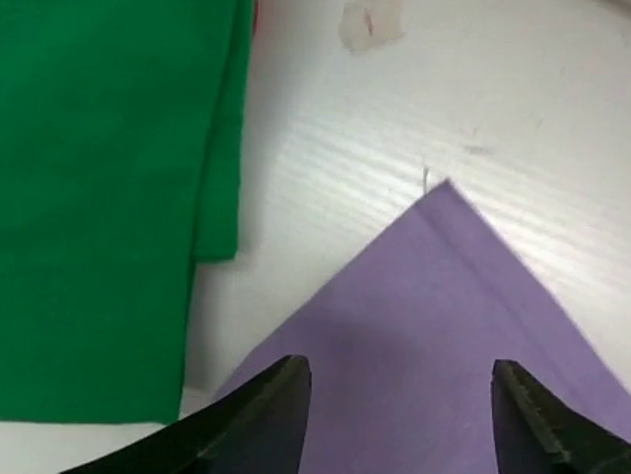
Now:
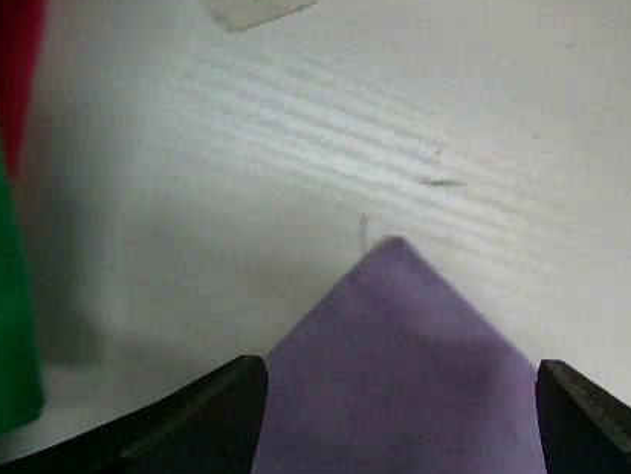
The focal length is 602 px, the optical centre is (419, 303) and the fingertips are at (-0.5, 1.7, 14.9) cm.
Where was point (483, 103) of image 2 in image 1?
[505, 101]
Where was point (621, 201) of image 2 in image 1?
[594, 169]
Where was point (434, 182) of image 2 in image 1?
[472, 148]
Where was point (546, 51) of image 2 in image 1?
[547, 71]
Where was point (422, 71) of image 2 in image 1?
[467, 80]
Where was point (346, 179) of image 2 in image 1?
[416, 145]
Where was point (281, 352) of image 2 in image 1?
[367, 254]
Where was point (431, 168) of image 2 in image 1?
[470, 140]
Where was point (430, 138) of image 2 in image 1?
[470, 122]
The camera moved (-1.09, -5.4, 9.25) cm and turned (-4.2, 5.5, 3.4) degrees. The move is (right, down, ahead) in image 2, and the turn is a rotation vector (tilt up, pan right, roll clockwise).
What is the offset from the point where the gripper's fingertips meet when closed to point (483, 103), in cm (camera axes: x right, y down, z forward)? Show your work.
In image 1: (505, 101)
Lens distortion: small
Without the rotation = (505, 101) rotated by (4.2, -5.5, -3.4) degrees = (435, 49)
Parallax in y = 49 − 103 = -54 px
Pixels from centre = 49 − 303 = -254 px
Depth = (focal length × move down − pixels from centre × move ahead) ÷ parallax = (602 × (-5.4) − (-254) × 9.25) ÷ (-54) = (-3250.8 − (-2349.5)) ÷ (-54) = -901.3 ÷ (-54) = 16.7 cm
Right of the camera = (x − centre x) × depth ÷ focal length = (483 − 419) × 16.7 ÷ 602 = 1.8 cm
Down from the camera = (y − centre y) × depth ÷ focal length = (103 − 303) × 16.7 ÷ 602 = -5.5 cm
Offset = (right, down, depth) − fingertips = (1.8, -5.5, 16.7) − (-0.5, 1.7, 14.9) = (2.3, -7.2, 1.8) cm
Would the fingertips close on that exact spot? no
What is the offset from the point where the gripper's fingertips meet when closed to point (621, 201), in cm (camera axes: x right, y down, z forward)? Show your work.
In image 1: (594, 169)
Lens distortion: small
Without the rotation = (594, 169) rotated by (4.2, -5.5, -3.4) degrees = (526, 117)
Parallax in x = 526 − 621 = -95 px
Pixels from centre = 526 − 419 = 107 px
Depth = (focal length × move right − pixels from centre × move ahead) ÷ parallax = (602 × (-1.09) − 107 × 9.25) ÷ (-95) = (-656.18 − 989.75) ÷ (-95) = -1645.93 ÷ (-95) = 17.3 cm
Right of the camera = (x − centre x) × depth ÷ focal length = (621 − 419) × 17.3 ÷ 602 = 5.8 cm
Down from the camera = (y − centre y) × depth ÷ focal length = (201 − 303) × 17.3 ÷ 602 = -2.9 cm
Offset = (right, down, depth) − fingertips = (5.8, -2.9, 17.3) − (-0.5, 1.7, 14.9) = (6.3, -4.6, 2.4) cm
Would the fingertips close on that exact spot? no
